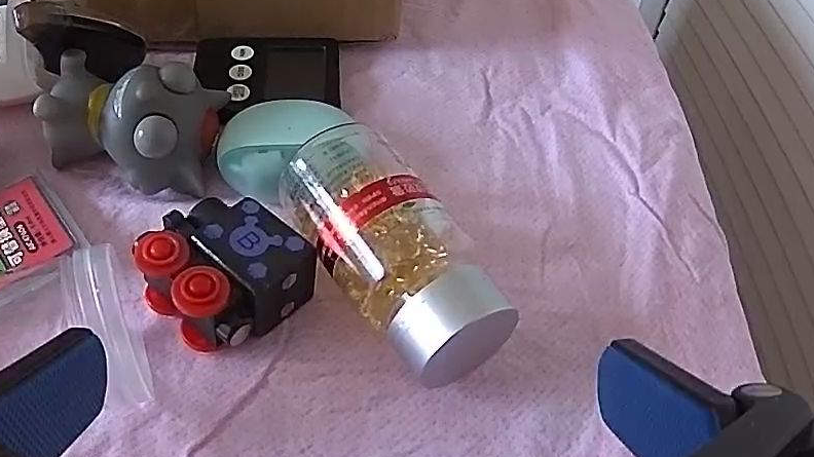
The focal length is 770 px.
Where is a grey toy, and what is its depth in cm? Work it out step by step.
Position in the image: (154, 119)
Opposite edges: (38, 96), (214, 141)
Size in the image = √((214 − 38)² + (141 − 96)²) = 182 px
Physical size ≈ 7.4 cm
Distance from the camera = focal length × physical size / size in the image = 770 × 7.4 / 182 = 31.3 cm
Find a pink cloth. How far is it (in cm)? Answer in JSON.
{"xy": [525, 91], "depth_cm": 36.2}
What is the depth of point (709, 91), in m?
0.66
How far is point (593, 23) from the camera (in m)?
0.39
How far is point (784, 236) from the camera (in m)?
0.54
